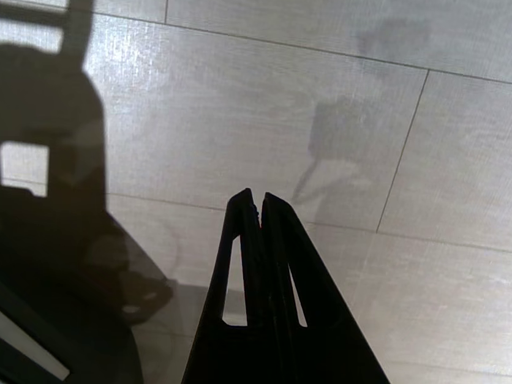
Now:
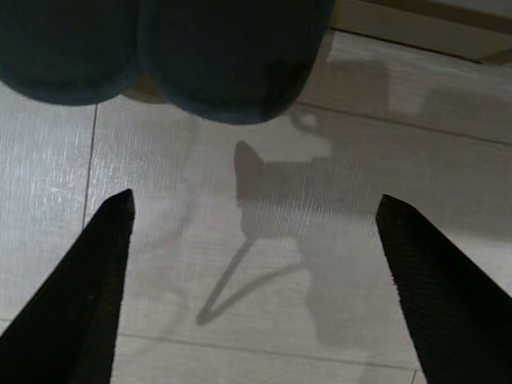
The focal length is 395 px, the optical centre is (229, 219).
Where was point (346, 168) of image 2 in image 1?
out of view
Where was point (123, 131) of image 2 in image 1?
out of view
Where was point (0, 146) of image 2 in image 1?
out of view
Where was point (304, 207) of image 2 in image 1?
out of view
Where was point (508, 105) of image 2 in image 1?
out of view
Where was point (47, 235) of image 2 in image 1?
out of view
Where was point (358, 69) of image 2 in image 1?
out of view
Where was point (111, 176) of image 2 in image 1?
out of view
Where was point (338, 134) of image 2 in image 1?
out of view
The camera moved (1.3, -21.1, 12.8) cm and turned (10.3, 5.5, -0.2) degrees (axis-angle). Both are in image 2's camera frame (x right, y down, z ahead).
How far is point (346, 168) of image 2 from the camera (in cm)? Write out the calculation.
Same point in image 1: out of view, so can't triangulate
Depth by eye ≈ 27.5 cm
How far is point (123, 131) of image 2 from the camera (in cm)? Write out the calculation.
Same point in image 1: out of view, so can't triangulate
Depth by eye ≈ 26.1 cm
